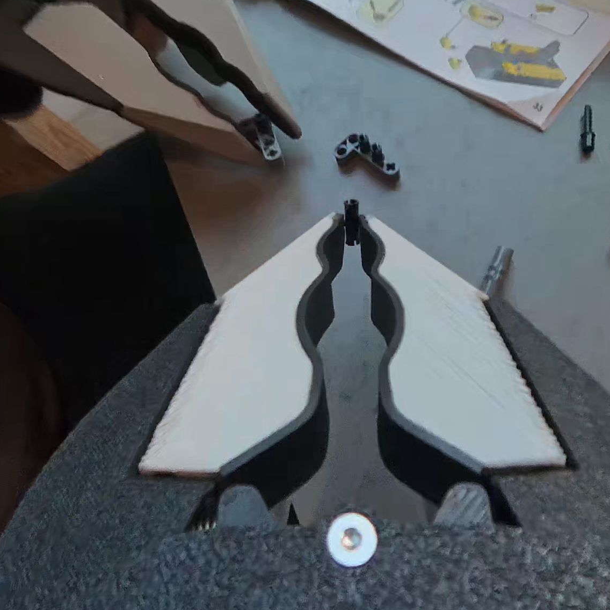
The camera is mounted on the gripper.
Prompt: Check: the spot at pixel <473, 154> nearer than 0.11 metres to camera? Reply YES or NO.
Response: NO

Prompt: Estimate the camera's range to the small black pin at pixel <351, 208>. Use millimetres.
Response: I'd say 140 millimetres.

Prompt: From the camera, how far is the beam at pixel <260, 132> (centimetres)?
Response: About 19.3 centimetres from the camera.

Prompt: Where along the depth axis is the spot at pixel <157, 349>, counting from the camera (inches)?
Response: The camera is 3.5 inches from the spot at pixel <157, 349>.

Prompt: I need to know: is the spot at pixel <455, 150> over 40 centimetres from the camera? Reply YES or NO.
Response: NO

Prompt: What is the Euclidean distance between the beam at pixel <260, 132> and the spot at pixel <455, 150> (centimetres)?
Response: Straight line: 9.0 centimetres.

